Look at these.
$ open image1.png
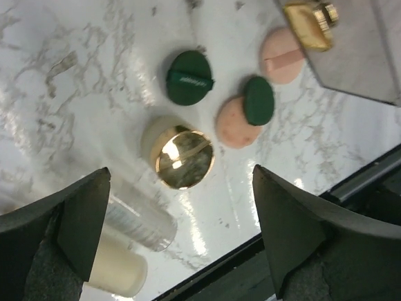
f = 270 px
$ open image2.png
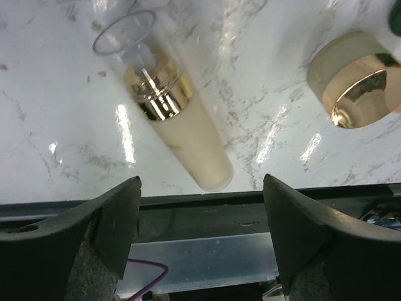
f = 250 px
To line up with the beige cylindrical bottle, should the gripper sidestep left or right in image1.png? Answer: Left
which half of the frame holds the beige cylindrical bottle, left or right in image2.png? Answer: Right
